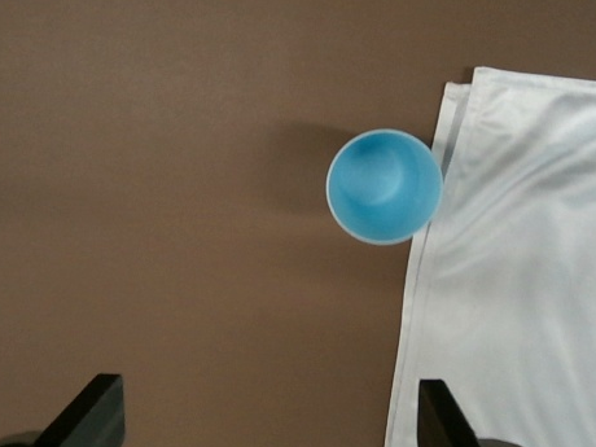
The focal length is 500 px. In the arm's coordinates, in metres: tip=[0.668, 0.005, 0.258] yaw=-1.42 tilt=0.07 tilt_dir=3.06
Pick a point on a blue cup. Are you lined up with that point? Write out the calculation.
Blue cup: at (384, 185)
Going straight down, the gripper lands at: (296, 236)
Error right in the image ≈ 0.073 m
Error up in the image ≈ 0.041 m
Image right, in the arm's axes = (cos(yaw), sin(yaw)) = (cos(-1.42), sin(-1.42)) = (0.150, -0.989)
Image up, in the arm's axes = (-sin(yaw), cos(yaw)) = (0.989, 0.150)
Move = error right · image right + error up · image up = 0.073 · (0.150, -0.989) + 0.041 · (0.989, 0.150) = (0.051, -0.066) m
Target = tip + move = (0.668, 0.005) + (0.051, -0.066) = (0.719, -0.061) m
Length of the move = √(0.051² + (-0.066)²) = 0.083 m
Lined up (within 0.02 m)? 0.083 ≥ 0.02, so no
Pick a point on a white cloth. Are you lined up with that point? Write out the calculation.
White cloth: at (572, 284)
Going straight down, the gripper lands at: (296, 236)
Error right in the image ≈ 0.234 m
Error up in the image ≈ -0.046 m
Image right, in the arm's axes = (cos(yaw), sin(yaw)) = (cos(-1.42), sin(-1.42)) = (0.150, -0.989)
Image up, in the arm's axes = (-sin(yaw), cos(yaw)) = (0.989, 0.150)
Move = error right · image right + error up · image up = 0.234 · (0.150, -0.989) + (-0.046) · (0.989, 0.150) = (-0.010, -0.238) m
Target = tip + move = (0.668, 0.005) + (-0.010, -0.238) = (0.658, -0.233) m
Length of the move = √((-0.010)² + (-0.238)²) = 0.238 m
Lined up (within 0.02 m)? 0.238 ≥ 0.02, so no
